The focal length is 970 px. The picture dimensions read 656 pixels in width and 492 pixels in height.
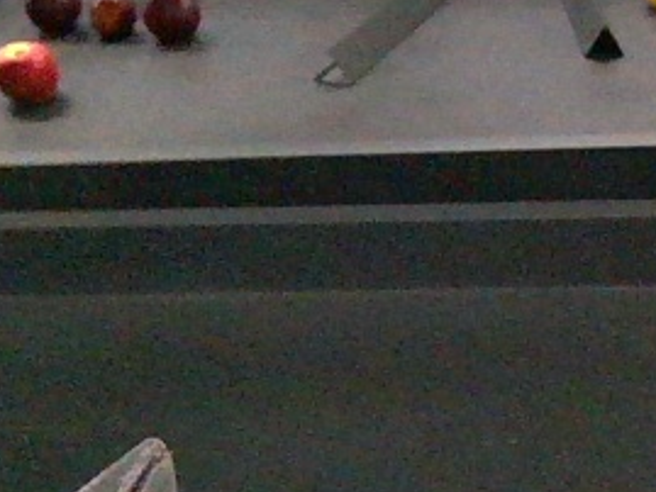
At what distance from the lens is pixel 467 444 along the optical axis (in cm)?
65.4

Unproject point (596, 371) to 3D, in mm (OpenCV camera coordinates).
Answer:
(198, 93, 698)

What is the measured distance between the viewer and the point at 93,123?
115.7 cm

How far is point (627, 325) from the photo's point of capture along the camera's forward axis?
0.737 m

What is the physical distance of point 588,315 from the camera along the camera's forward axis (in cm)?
75.5

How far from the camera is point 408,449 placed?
0.658 metres

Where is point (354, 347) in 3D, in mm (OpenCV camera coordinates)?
(23, 79, 759)

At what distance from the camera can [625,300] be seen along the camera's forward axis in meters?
0.764

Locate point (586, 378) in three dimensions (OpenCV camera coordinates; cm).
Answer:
(18.9, 9.8, 69.2)

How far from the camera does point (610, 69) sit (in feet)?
3.717

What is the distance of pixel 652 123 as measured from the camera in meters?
1.003

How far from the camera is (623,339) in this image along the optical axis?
723 millimetres
